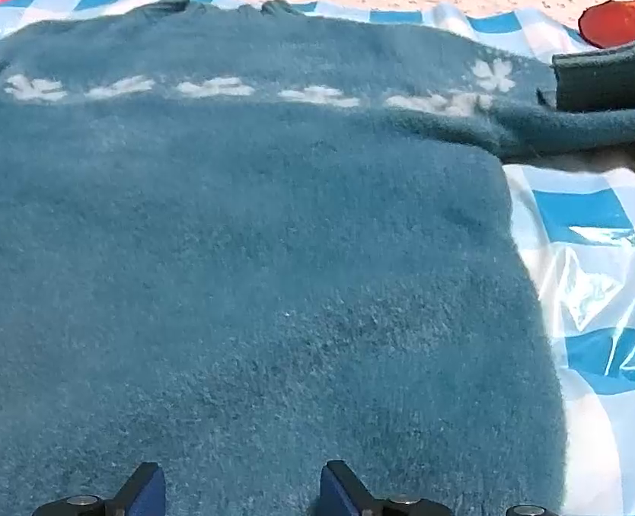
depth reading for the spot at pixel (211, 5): 51 cm.
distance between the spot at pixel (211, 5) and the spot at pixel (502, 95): 29 cm.
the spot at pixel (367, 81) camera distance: 39 cm.
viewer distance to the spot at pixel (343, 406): 18 cm.
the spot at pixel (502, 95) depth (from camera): 38 cm.
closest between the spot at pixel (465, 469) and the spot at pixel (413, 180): The spot at pixel (465, 469).
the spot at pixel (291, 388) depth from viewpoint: 18 cm.
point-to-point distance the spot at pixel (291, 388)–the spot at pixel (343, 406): 2 cm.
